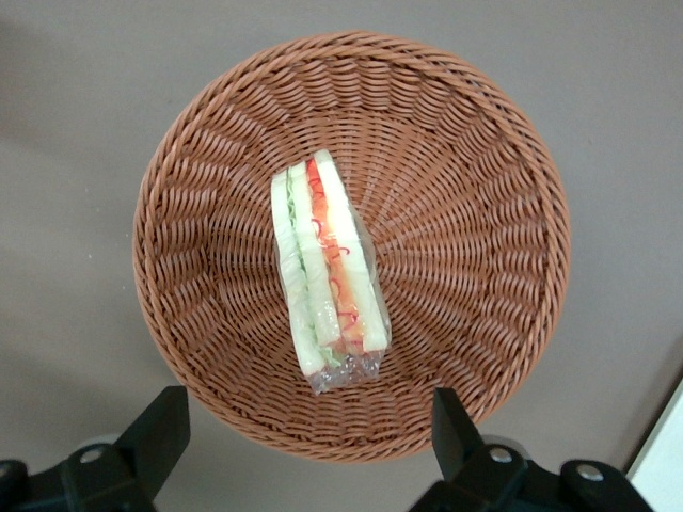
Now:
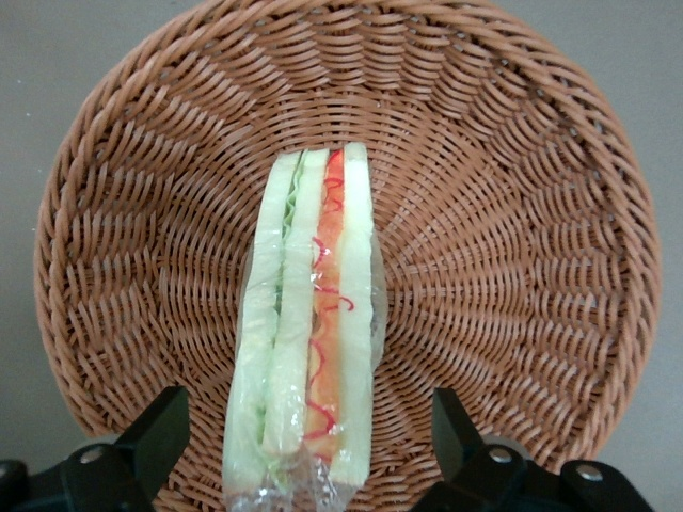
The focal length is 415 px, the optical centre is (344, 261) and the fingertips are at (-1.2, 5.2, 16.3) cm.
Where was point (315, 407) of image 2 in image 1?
[343, 314]
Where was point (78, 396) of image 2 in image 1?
[194, 382]
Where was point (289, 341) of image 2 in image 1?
[315, 281]
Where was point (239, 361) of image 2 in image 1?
[289, 304]
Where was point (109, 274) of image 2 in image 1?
[187, 297]
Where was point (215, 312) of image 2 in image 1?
[265, 301]
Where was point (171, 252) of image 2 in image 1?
[222, 269]
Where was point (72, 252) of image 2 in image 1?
[160, 286]
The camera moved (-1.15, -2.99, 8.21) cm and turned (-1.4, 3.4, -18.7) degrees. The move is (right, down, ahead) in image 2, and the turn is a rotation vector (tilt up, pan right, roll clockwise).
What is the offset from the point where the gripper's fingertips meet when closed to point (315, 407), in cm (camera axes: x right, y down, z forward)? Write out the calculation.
In image 1: (343, 314)
Lens distortion: small
With the camera's turn undone = (343, 314) rotated by (1.4, -3.4, 18.7) degrees = (303, 297)
Parallax in y = 297 - 407 = -110 px
Pixels from centre = 297 - 261 = 36 px
Depth = (focal length * move down - pixels from centre * move ahead) / parallax = (415 * (-2.99) - 36 * 8.21) / (-110) = (-1240.85 - 295.56) / (-110) = -1536.41 / (-110) = 14.0 cm
Right of the camera = (x - centre x) * depth / focal length = (315 - 344) * 14.0 / 415 = -1.0 cm
Down from the camera = (y - centre y) * depth / focal length = (407 - 261) * 14.0 / 415 = 4.9 cm
Offset = (right, down, depth) - fingertips = (-1.0, 4.9, 14.0) - (-1.2, 5.2, 16.3) = (0.2, -0.3, -2.3) cm
Would the fingertips close on that exact spot? yes
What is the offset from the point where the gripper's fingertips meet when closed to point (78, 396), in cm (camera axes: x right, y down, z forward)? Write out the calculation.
In image 1: (194, 382)
Lens distortion: small
With the camera's turn undone = (194, 382) rotated by (1.4, -3.4, 18.7) degrees = (137, 315)
Parallax in y = 315 - 396 = -81 px
Pixels from centre = 315 - 261 = 54 px
Depth = (focal length * move down - pixels from centre * move ahead) / parallax = (415 * (-2.99) - 54 * 8.21) / (-81) = (-1240.85 - 443.34) / (-81) = -1684.19 / (-81) = 20.8 cm
Right of the camera = (x - centre x) * depth / focal length = (78 - 344) * 20.8 / 415 = -13.3 cm
Down from the camera = (y - centre y) * depth / focal length = (396 - 261) * 20.8 / 415 = 6.8 cm
Offset = (right, down, depth) - fingertips = (-13.3, 6.8, 20.8) - (-1.2, 5.2, 16.3) = (-12.1, 1.6, 4.5) cm
Would the fingertips close on that exact spot? no
